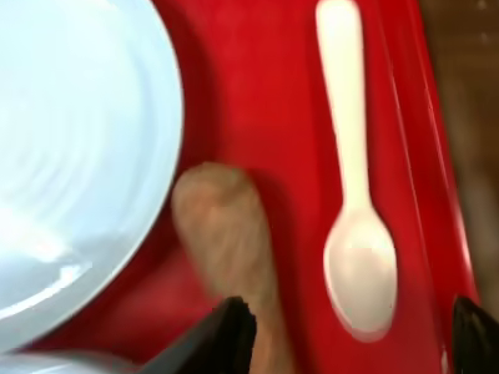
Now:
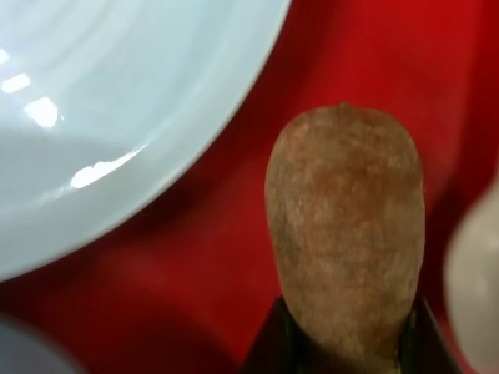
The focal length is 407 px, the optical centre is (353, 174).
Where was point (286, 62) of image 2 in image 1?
[200, 167]
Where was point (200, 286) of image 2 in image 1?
[173, 310]
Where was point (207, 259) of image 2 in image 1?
[175, 293]
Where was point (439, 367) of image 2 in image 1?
on the gripper
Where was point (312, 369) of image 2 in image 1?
moved
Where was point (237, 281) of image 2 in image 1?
[196, 302]
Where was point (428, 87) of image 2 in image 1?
[289, 161]
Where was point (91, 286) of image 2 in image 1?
[108, 324]
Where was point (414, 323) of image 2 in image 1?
on the gripper
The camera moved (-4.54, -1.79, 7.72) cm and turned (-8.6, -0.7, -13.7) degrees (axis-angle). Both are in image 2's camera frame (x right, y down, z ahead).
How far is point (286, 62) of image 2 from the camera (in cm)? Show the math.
Same point in image 1: (200, 167)
Lens distortion: small
Corrected for the turn = (200, 167) rotated by (8.6, 0.7, 13.7) degrees = (216, 70)
Shift in x = 216 - 286 = -70 px
Pixels from centre = 216 - 353 = -137 px
Depth = (focal length · move right - pixels from centre · move ahead) / shift = (407 · (-4.54) - (-137) · 7.72) / (-70) = (-1847.78 - (-1057.64)) / (-70) = -790.14 / (-70) = 11.3 cm
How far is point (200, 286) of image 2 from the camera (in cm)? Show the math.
Same point in image 1: (173, 310)
Lens distortion: small
Corrected for the turn = (173, 310) rotated by (8.6, 0.7, 13.7) degrees = (165, 201)
Shift in y = 201 - 286 = -85 px
Pixels from centre = 201 - 174 = 27 px
Depth = (focal length · move down - pixels from centre · move ahead) / shift = (407 · (-1.79) - 27 · 7.72) / (-85) = (-728.53 - 208.44) / (-85) = -936.97 / (-85) = 11.0 cm
